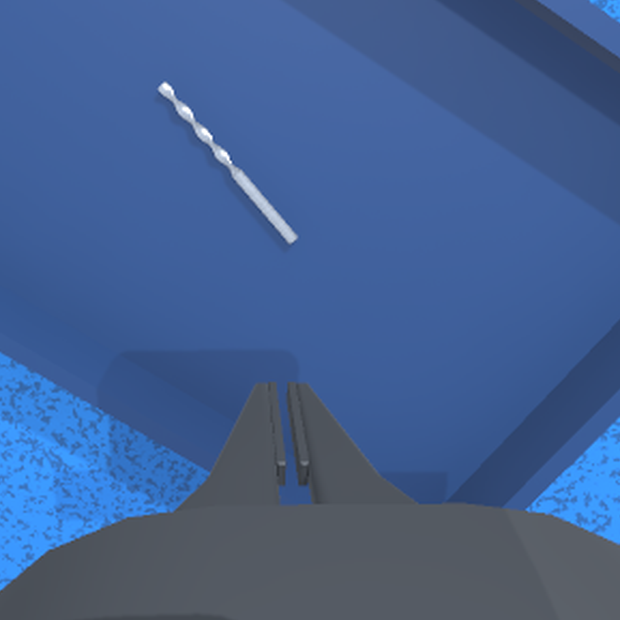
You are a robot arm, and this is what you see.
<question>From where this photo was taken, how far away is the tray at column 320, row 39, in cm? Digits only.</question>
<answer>17.2</answer>
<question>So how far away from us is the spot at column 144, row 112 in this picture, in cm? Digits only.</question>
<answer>18.0</answer>
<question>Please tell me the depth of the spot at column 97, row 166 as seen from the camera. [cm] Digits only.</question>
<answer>18.7</answer>
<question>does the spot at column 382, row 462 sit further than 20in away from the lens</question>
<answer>No</answer>
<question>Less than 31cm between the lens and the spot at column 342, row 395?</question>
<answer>Yes</answer>
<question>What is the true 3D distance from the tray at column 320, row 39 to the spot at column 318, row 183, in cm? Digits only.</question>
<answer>4.0</answer>
